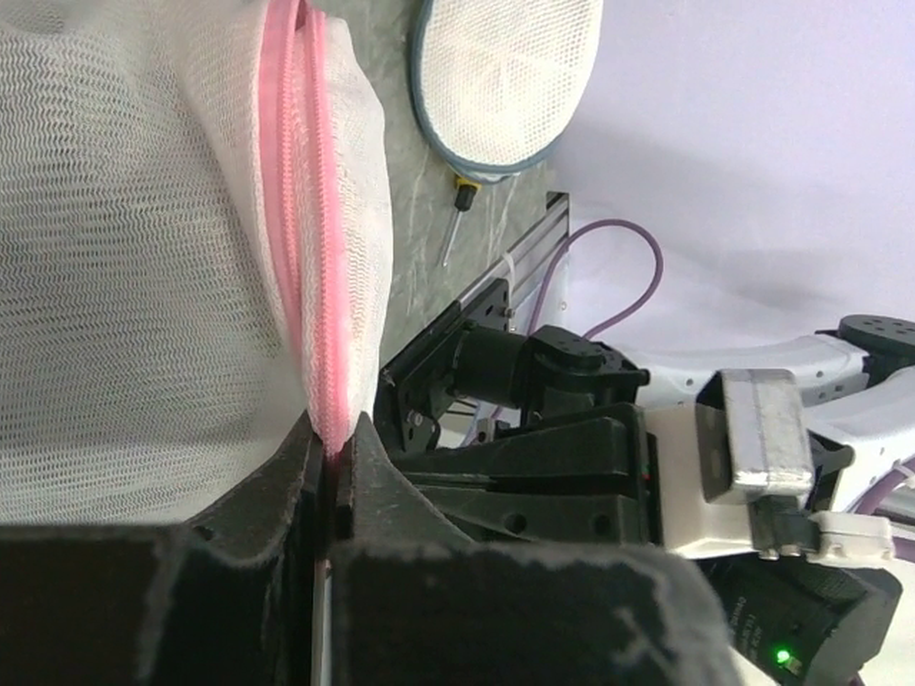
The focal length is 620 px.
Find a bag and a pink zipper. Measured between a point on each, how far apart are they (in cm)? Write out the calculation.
Bag: at (79, 215), depth ≈ 12.3 cm
Pink zipper: at (298, 50), depth ≈ 12.0 cm
Gap across the image ≈ 5.4 cm
Depth gap = 12.3 - 12.0 = 0.3 cm
Distance = √(gap across the image² + depth gap²) = √(5.4² + 0.3²) = 5.4 cm
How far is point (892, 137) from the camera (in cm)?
51.6
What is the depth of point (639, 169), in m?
0.649
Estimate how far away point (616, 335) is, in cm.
76.5
